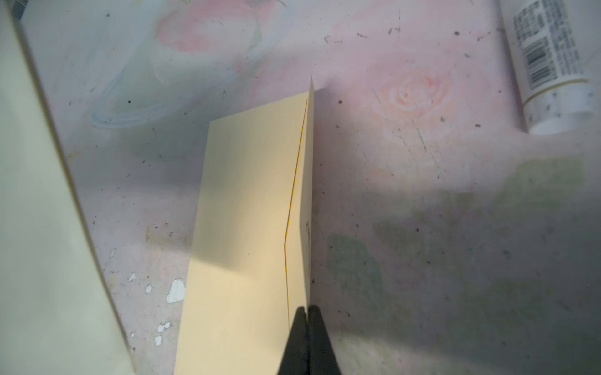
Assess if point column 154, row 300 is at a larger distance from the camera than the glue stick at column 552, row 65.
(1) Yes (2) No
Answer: 1
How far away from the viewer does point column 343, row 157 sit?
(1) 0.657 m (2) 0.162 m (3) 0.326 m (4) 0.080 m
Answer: 2
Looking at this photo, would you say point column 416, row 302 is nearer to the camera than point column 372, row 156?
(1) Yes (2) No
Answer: 1
